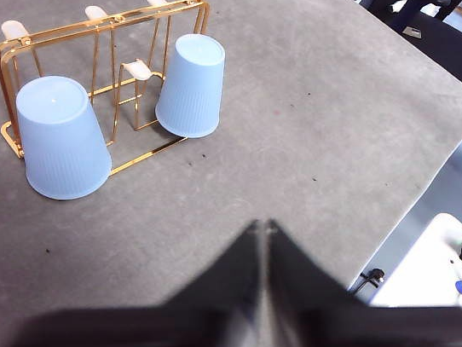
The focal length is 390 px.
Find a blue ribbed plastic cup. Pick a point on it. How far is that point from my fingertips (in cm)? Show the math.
Where the fingertips would meet: at (262, 232), depth ≈ 13.3 cm
Blue ribbed plastic cup: at (66, 153), depth ≈ 35.4 cm
Forward = object depth - fingertip depth = 35.4 - 13.3 = 22.1 cm
Right of the fingertips ≈ -17.9 cm
Down from the fingertips ≈ -2.7 cm
Straight-line distance = √(forward² + right² + down²) = √(22.1² + (-17.9)² + (-2.7)²) = 28.6 cm
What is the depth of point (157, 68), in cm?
61.6
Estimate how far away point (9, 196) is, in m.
0.425
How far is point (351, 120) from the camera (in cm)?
67.9
